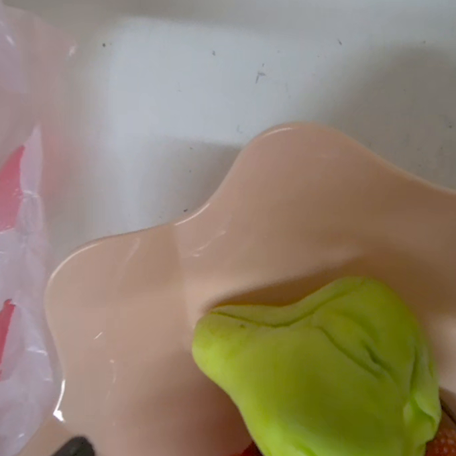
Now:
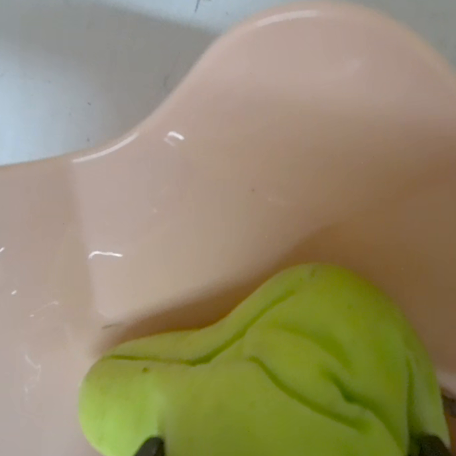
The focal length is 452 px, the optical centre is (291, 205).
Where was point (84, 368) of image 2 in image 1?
[191, 308]
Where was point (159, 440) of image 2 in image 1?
on the gripper
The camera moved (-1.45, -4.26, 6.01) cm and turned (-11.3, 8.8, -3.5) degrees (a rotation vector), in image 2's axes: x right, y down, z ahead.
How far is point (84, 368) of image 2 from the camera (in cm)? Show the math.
Match in image 1: (191, 308)
Lens distortion: small, but non-square pixels can throw off triangulation
Depth ≈ 12.6 cm
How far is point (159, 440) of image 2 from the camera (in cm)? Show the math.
Match in image 1: it moves with the camera, so can't triangulate
Depth ≈ 8.8 cm
